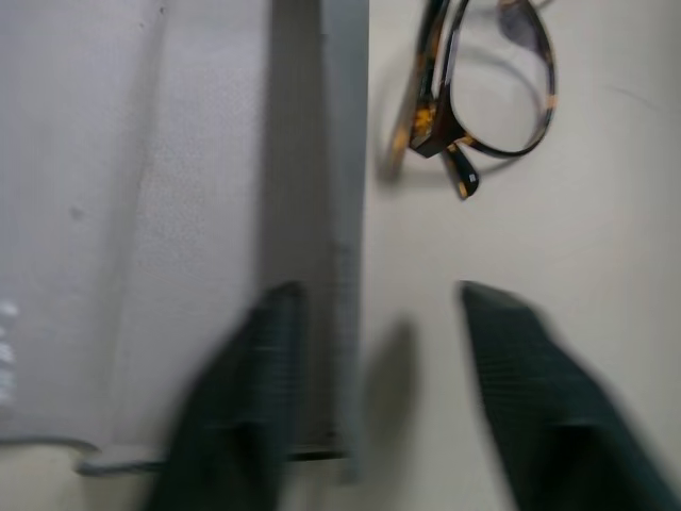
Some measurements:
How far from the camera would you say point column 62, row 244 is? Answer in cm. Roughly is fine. 11
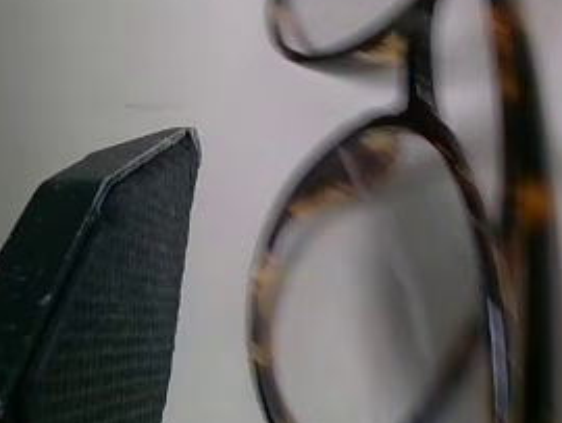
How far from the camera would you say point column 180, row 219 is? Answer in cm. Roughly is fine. 10
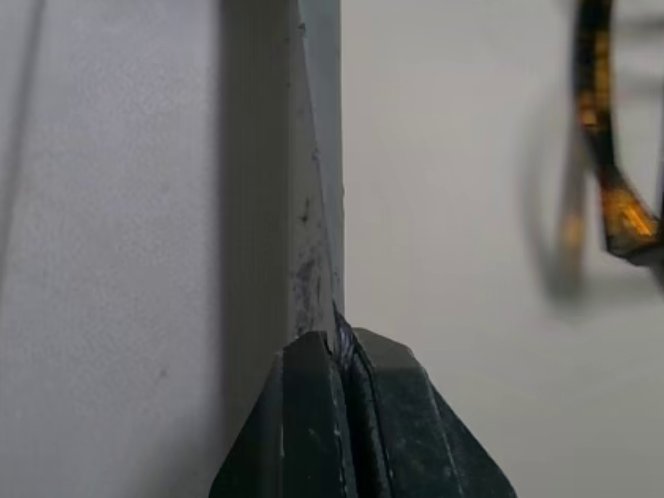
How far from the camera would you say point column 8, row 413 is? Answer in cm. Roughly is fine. 10
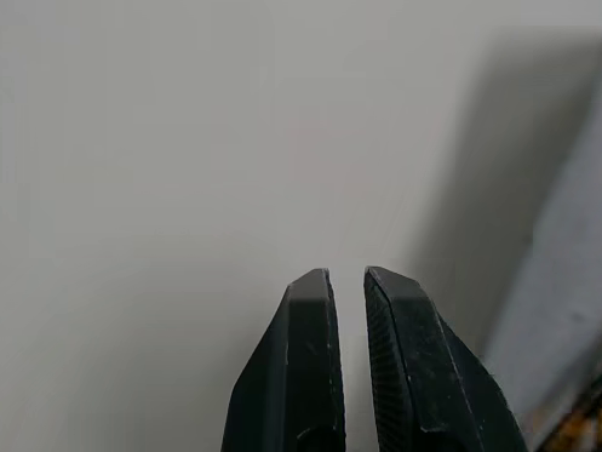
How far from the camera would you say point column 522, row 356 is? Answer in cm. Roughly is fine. 12
